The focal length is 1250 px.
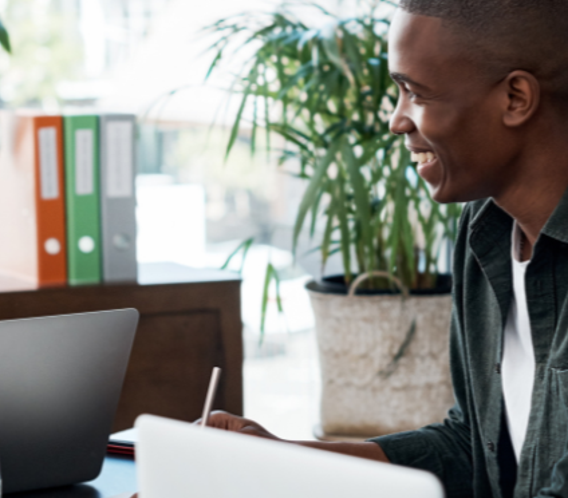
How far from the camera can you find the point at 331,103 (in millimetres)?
3274

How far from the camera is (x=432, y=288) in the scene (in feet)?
10.6

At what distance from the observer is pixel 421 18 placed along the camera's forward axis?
1483 millimetres

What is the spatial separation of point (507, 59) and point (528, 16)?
0.06 meters

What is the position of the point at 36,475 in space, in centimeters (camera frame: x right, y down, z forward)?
(-28, 25, 141)

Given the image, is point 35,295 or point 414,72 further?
point 35,295

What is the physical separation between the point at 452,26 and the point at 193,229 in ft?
8.08

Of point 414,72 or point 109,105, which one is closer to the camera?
point 414,72

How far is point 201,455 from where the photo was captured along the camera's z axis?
0.74 metres

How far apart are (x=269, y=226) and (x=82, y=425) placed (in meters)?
2.57

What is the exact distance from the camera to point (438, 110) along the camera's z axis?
148 centimetres

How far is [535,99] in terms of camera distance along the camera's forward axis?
4.81 feet

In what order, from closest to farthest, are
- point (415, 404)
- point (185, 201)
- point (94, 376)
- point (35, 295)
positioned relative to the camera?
point (94, 376), point (35, 295), point (415, 404), point (185, 201)

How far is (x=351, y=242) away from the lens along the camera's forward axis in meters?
3.16

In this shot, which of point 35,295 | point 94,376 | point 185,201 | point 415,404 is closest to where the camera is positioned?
point 94,376

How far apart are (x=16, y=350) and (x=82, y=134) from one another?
4.60ft

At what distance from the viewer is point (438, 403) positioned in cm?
323

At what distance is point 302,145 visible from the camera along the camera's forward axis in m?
3.20

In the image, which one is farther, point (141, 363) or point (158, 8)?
point (158, 8)

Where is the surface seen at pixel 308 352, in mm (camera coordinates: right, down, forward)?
(81, 339, 4068)

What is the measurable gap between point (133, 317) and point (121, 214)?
55.2 inches

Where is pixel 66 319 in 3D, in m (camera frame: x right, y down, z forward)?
(-0.23, 0.07, 1.33)

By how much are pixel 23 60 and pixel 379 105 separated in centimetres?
110
